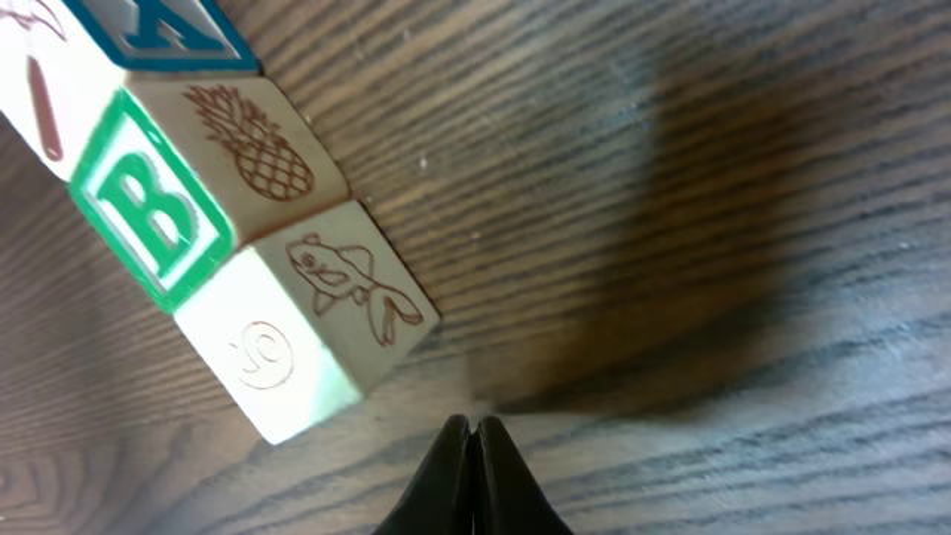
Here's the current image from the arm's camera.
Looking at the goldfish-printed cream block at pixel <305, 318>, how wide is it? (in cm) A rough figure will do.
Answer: Approx. 4 cm.
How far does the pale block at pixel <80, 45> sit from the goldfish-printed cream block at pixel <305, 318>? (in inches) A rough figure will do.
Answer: Approx. 2 in.
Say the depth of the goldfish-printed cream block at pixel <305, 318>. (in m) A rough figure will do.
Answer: Approx. 0.08 m.
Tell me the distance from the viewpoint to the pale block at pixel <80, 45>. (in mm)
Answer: Approx. 73 mm.
